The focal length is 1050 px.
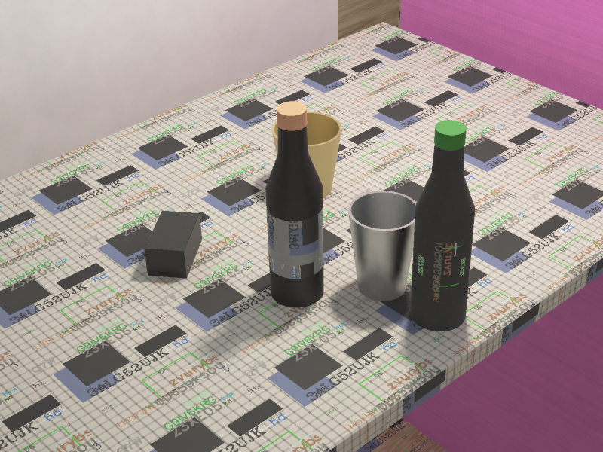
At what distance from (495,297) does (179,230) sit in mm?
366

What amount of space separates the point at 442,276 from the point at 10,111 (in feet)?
2.403

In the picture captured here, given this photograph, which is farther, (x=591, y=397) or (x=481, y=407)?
(x=481, y=407)

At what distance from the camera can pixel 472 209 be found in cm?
104.6

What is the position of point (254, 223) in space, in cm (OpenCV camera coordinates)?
(-5.8, -0.3, 128.7)

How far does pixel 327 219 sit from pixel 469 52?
1.889ft

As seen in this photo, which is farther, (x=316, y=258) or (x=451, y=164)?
(x=316, y=258)

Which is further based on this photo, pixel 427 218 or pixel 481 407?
pixel 481 407

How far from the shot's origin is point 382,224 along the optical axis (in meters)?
1.169

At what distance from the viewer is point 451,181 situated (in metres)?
1.023

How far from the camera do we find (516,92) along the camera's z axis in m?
1.555

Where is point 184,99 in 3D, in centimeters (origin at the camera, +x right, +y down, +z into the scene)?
(-19.1, -20.7, 170.8)

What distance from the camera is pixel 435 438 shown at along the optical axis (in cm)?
225.8

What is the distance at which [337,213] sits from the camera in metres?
1.301

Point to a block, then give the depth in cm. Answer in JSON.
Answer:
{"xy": [173, 244], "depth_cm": 118.8}

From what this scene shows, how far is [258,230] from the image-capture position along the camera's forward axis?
1274 millimetres

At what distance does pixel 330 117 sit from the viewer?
1.322m

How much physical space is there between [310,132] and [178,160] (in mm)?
193
